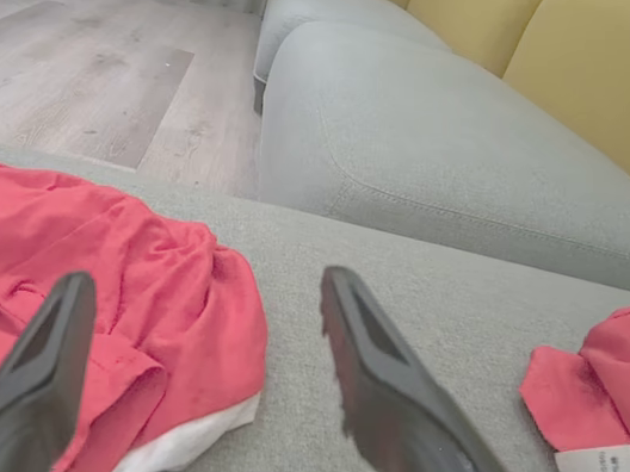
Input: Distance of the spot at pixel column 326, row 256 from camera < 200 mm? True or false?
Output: false
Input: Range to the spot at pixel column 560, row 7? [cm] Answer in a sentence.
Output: In camera coordinates, the spot at pixel column 560, row 7 has a depth of 152.7 cm.
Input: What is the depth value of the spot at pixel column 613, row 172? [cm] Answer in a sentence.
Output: The range from the camera to the spot at pixel column 613, row 172 is 96.1 cm.
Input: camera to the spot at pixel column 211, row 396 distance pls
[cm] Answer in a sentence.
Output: The spot at pixel column 211, row 396 has a depth from the camera of 22.8 cm.
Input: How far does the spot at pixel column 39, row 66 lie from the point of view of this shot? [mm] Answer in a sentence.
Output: The spot at pixel column 39, row 66 sits 1672 mm from the camera.
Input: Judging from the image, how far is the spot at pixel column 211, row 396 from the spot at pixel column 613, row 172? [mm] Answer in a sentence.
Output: From the spot at pixel column 211, row 396 to the spot at pixel column 613, row 172 it is 891 mm.
